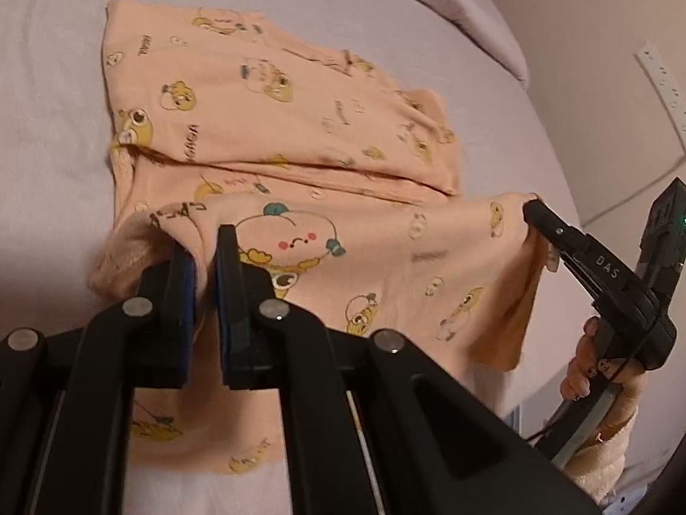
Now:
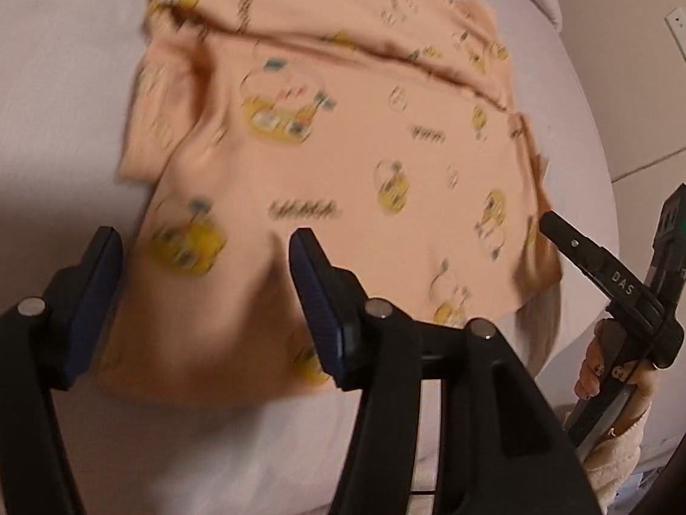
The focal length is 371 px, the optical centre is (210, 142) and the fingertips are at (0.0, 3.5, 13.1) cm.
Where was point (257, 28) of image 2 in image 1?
[201, 159]
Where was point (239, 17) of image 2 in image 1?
[186, 153]
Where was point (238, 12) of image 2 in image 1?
[185, 147]
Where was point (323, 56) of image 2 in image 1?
[260, 175]
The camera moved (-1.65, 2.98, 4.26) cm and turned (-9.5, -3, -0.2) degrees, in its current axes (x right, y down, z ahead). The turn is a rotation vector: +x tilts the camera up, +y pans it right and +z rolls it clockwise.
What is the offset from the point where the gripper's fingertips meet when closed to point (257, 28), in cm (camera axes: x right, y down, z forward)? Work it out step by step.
In image 1: (201, 159)
Lens distortion: too large to triangulate
Estimated depth ≈ 17.9 cm
Right of the camera ≈ 2.4 cm
Down from the camera ≈ -5.8 cm
From the fingertips = (right, down, depth) - fingertips = (2.4, -5.8, 17.9) - (0.0, 3.5, 13.1) = (2.4, -9.3, 4.8) cm
If I closed now, would that point be between the fingertips? no
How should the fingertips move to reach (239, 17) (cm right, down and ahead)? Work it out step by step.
In image 1: (186, 153)
Lens distortion: too large to triangulate
Estimated depth ≈ 17.8 cm
Right of the camera ≈ 1.5 cm
Down from the camera ≈ -6.3 cm
From the fingertips = (right, down, depth) - fingertips = (1.5, -6.3, 17.8) - (0.0, 3.5, 13.1) = (1.5, -9.8, 4.7) cm
If I closed now, would that point be between the fingertips? no
